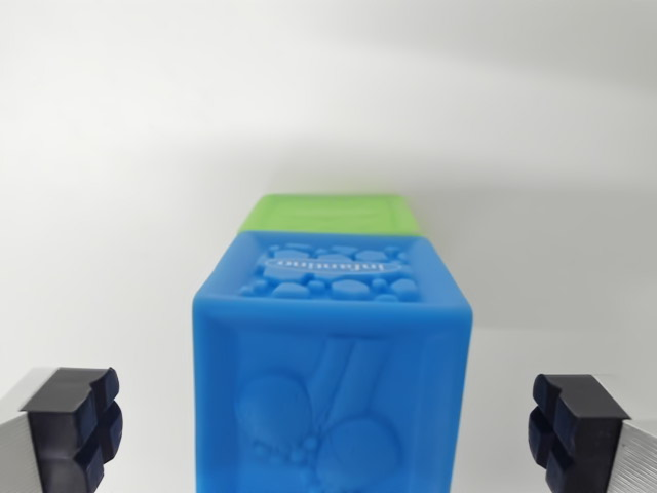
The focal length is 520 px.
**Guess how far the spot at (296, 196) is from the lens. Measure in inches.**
Roughly 7.6 in.

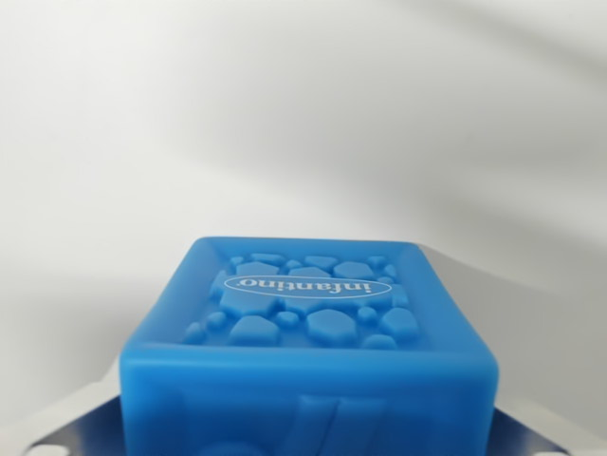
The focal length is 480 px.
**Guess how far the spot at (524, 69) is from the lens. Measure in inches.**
Roughly 4.0 in.

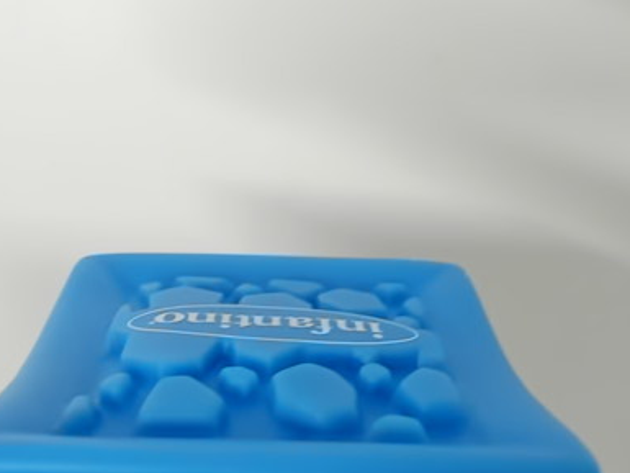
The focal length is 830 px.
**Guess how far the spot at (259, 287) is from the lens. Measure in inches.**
Roughly 4.3 in.

